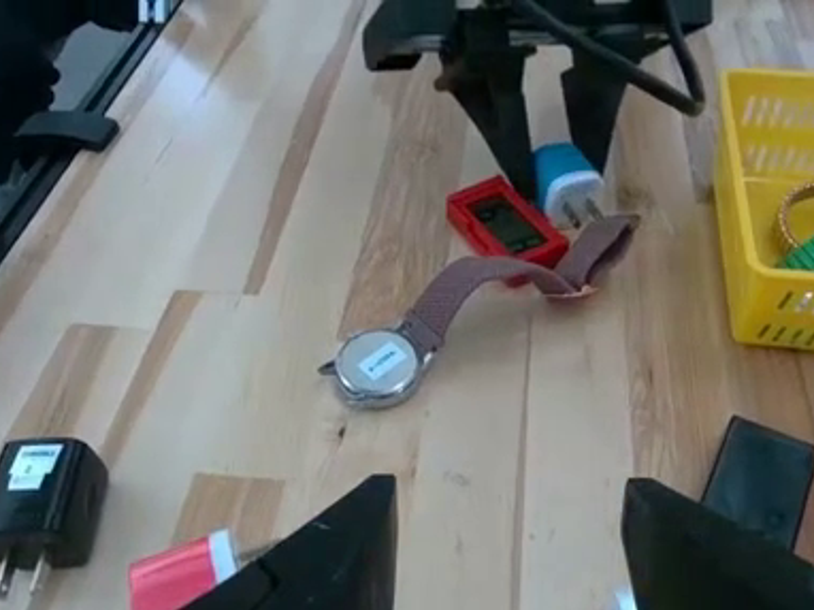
If the brown-strap watch @ column 376, row 370 is handed over to where the black charger @ column 35, row 525 sits, which way does it travel in the image, right or left? Format: JSON Answer: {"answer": "left"}
If the black charger @ column 35, row 525 were nudged slightly to the right in the image, would the gap between it and the brown-strap watch @ column 376, row 370 in the photo shrink? Format: JSON Answer: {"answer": "yes"}
If y increases upward from the bottom of the image, is the y of the black charger @ column 35, row 525 minus the y of the brown-strap watch @ column 376, row 370 positive or negative? Format: JSON Answer: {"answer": "negative"}
